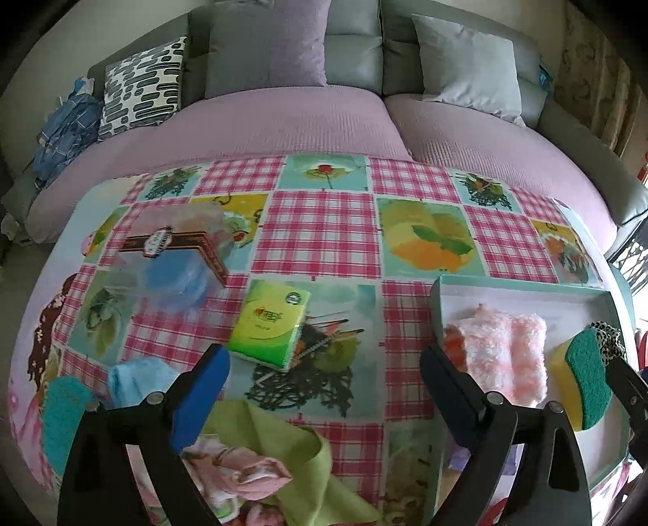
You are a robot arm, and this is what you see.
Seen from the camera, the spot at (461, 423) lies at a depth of 6.7 cm.
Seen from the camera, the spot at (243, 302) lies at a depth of 21.4 cm.
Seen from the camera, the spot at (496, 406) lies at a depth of 6.1 cm.
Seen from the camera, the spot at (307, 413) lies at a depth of 16.1 cm.
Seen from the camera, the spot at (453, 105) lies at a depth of 54.2 cm.
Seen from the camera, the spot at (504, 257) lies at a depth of 23.3 cm.
